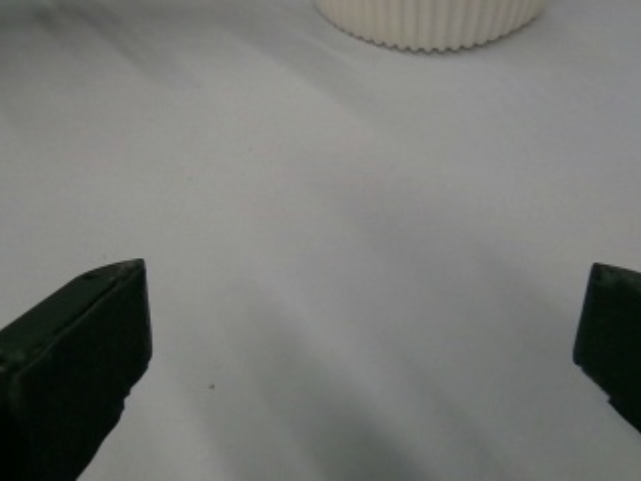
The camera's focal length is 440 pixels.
nearest to cam (point (257, 189)|point (21, 167)): point (257, 189)
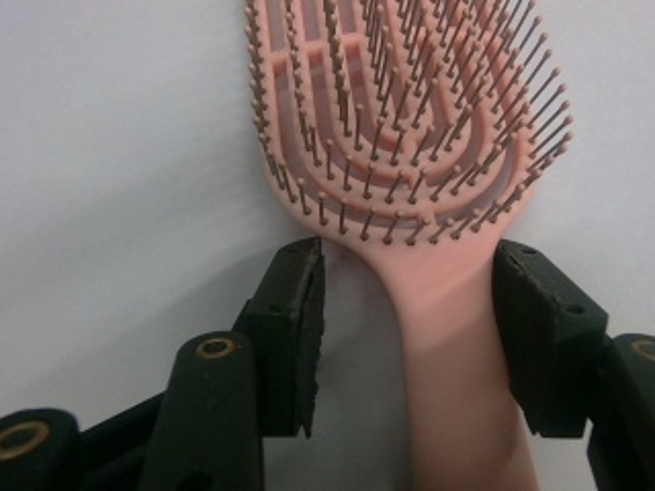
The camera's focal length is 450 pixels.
nearest to cam (point (56, 60)|point (301, 252)): point (301, 252)
